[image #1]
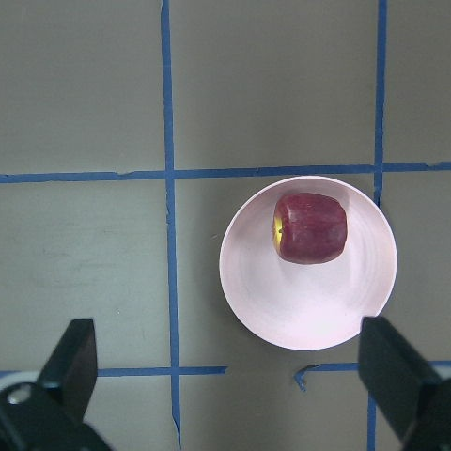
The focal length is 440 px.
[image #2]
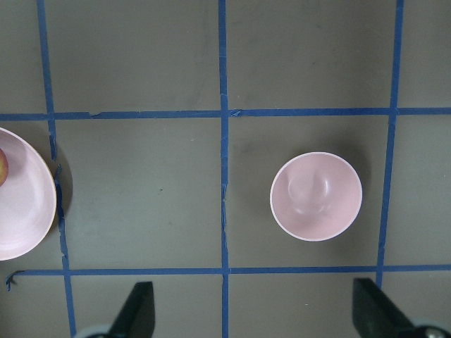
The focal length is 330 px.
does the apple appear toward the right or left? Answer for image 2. left
